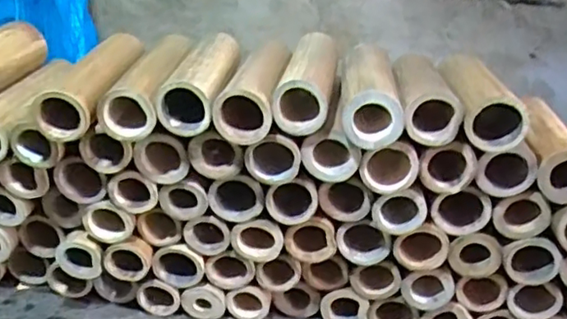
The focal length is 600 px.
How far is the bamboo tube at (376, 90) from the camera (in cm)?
61.9
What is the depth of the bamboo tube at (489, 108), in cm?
60.8
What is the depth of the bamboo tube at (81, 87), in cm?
63.3
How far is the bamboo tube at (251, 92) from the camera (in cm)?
63.0
